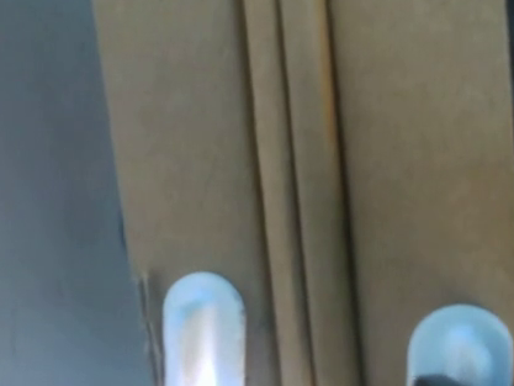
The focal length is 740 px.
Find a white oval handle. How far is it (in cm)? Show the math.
Location: (202, 373)
Opposite edges: (164, 374), (244, 374)
Span in the image = 244 - 164 = 80 px
Real span ≈ 1.4 cm
Distance from the camera = focal length * real span / span in the image = 740 * 1.4 / 80 = 12.9 cm
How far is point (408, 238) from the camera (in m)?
0.115
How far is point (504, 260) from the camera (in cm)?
11.1
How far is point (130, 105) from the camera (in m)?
0.127
